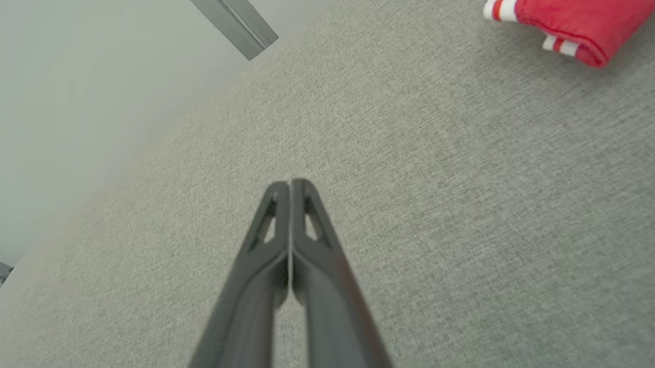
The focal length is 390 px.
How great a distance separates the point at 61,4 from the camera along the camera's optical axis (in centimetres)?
59.7

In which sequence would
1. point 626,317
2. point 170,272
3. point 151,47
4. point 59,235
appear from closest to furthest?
point 626,317, point 170,272, point 59,235, point 151,47

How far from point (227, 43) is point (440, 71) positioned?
574 millimetres

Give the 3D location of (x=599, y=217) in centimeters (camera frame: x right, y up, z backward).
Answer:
(9.5, -1.2, -15.0)

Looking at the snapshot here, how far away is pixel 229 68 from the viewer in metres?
0.73

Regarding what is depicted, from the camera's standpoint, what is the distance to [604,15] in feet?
0.50

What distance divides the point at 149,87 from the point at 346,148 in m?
0.64

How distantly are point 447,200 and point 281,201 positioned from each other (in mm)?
109

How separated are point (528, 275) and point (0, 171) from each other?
1061 millimetres

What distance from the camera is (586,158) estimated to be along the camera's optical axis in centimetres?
16.1

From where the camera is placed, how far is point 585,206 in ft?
0.51

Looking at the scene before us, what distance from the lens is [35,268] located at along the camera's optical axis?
0.47 m

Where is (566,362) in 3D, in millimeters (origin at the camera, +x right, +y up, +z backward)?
(76, -57, -137)

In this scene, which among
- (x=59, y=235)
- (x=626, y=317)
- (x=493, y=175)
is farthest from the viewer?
(x=59, y=235)

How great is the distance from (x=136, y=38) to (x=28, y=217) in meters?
0.61

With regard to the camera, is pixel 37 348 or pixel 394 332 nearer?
pixel 394 332

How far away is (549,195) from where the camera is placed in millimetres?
162

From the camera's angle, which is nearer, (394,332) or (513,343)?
(513,343)

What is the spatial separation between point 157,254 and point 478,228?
0.759ft

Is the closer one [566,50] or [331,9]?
[566,50]

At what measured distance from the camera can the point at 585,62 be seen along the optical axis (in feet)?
0.54

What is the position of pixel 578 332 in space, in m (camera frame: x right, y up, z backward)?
(0.081, -0.048, -0.138)

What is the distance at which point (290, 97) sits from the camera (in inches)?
12.04
